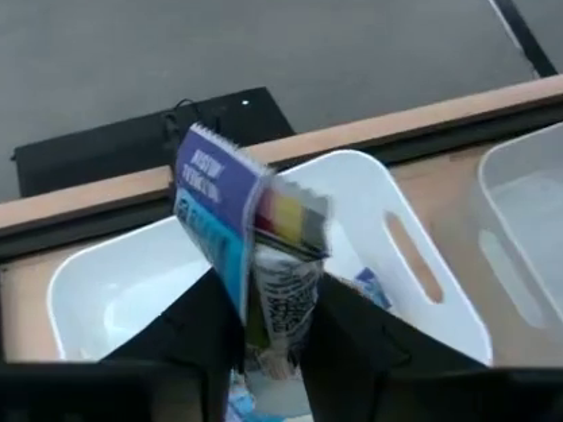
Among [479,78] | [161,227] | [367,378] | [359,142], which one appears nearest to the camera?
[367,378]

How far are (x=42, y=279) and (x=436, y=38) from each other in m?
1.52

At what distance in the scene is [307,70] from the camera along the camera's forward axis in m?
1.39

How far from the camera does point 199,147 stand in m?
0.09

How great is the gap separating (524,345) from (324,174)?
0.15 m

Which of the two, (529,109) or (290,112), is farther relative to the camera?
(290,112)

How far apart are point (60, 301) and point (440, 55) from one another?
1504mm

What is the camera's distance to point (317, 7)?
4.902ft

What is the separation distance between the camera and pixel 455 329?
24.5cm

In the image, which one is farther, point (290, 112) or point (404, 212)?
point (290, 112)

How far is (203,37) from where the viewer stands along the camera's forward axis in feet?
4.58

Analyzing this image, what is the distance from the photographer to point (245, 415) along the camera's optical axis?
0.24m

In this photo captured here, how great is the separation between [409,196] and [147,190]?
0.641 feet

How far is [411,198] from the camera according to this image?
13.41 inches

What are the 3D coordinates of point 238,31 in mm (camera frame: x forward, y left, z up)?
(1418, 144, 589)

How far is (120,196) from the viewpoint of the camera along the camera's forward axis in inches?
12.16

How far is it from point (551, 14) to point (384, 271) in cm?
170.4

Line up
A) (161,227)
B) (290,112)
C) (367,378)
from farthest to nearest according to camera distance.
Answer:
(290,112) → (161,227) → (367,378)

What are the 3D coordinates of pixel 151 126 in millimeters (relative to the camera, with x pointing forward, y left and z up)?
(755, 232, 152)

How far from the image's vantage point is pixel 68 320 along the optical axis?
0.23 m

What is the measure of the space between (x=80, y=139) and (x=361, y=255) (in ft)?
1.96

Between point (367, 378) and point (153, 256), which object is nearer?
point (367, 378)

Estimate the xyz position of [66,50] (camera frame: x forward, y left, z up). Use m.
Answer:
(1.317, 0.688, 0.517)
